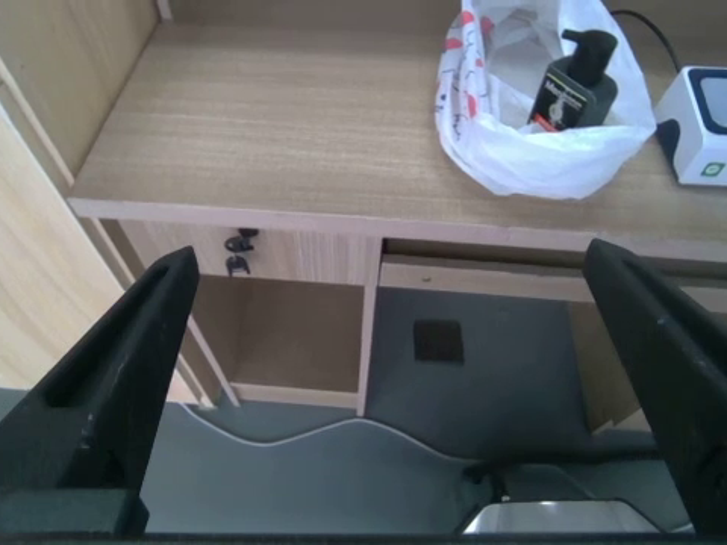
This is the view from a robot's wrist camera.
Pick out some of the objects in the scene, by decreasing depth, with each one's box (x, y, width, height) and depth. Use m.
white plastic bag: [435, 0, 221, 198]; 0.607 m
black pump bottle: [529, 29, 89, 103]; 0.438 m

